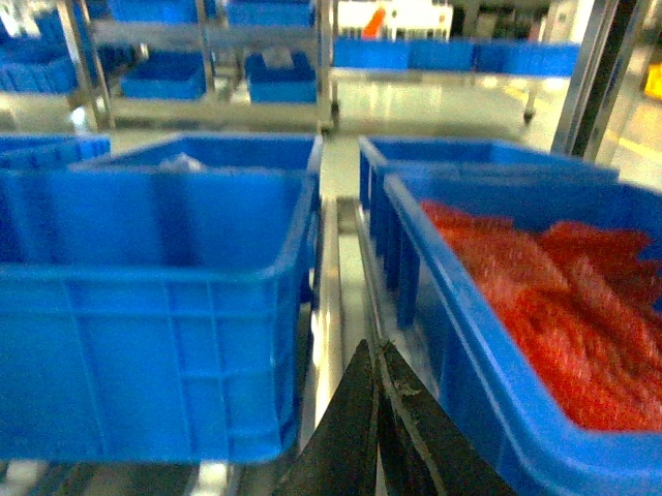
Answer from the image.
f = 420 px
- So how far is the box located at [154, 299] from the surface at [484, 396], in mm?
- ~206 mm
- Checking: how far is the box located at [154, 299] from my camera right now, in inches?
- The box located at [154, 299] sits about 10.4 in away.
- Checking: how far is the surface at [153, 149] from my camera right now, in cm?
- It's about 81.8 cm away.
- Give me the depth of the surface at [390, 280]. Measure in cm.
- 54.9 cm, roughly.
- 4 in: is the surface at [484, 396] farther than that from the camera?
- Yes
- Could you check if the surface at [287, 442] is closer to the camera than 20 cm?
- No
